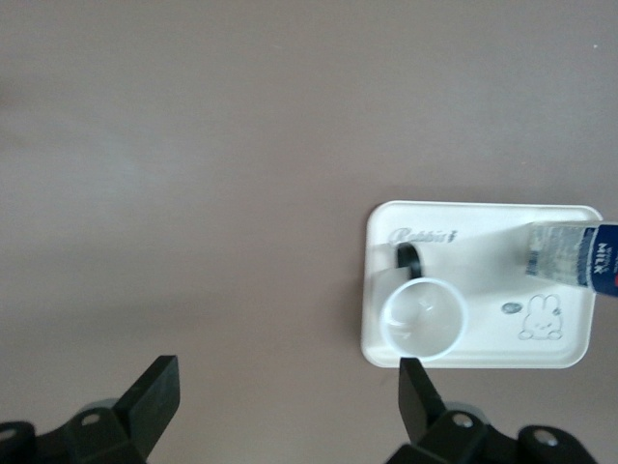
Note to self: check how much farther the spot at (365, 378) is from the camera than the spot at (565, 227). Round it.
=> 3 in
Kindly provide the distance between the spot at (527, 394) and the spot at (14, 299).
[a] 58 in [b] 40 in [c] 19 in [d] 27 in
=> d
Where along the depth axis is the spot at (287, 106), counting from the camera?
[a] 18 in [b] 36 in [c] 9 in
=> a
Let me know the depth of the spot at (10, 255).
[a] 18 in [b] 50 in [c] 30 in [d] 11 in
=> a
How much distance separates the camera from the spot at (294, 304)?
[a] 98 in [b] 33 in [c] 19 in [d] 57 in
=> c
